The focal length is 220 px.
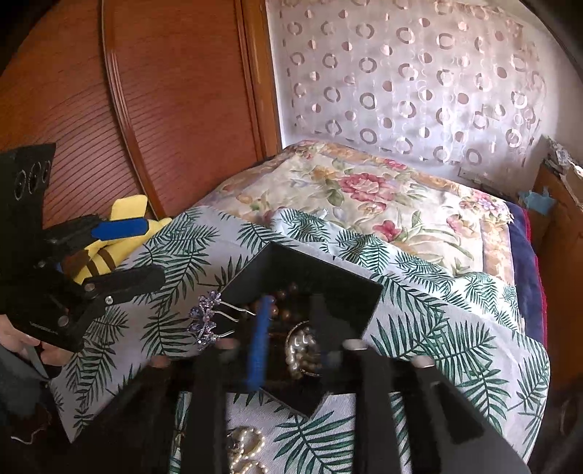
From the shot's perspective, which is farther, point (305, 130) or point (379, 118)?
point (305, 130)

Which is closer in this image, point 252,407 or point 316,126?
point 252,407

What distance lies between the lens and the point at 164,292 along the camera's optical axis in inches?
10.80

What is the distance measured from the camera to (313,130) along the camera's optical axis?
6.349 ft

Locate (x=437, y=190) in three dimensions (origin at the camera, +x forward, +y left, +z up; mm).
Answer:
(898, -716, 271)

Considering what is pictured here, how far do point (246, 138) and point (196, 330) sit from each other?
1182 mm

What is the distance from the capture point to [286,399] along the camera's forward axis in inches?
5.09

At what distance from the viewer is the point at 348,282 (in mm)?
201

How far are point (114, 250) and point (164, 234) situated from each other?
306mm

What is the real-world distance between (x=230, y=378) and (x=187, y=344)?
0.627 feet

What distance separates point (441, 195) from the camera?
86.7 cm

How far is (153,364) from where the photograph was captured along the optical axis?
0.062m

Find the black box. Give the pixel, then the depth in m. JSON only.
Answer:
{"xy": [302, 269], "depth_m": 0.228}

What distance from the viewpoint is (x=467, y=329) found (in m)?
0.182

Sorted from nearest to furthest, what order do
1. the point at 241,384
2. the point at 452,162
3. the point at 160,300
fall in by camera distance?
the point at 241,384
the point at 160,300
the point at 452,162

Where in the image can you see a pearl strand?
(247, 451)

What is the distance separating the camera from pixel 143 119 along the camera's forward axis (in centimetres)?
61.4

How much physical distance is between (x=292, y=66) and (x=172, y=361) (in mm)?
2245

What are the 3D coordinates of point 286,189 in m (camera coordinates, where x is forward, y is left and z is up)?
(0.932, 0.018, 0.240)
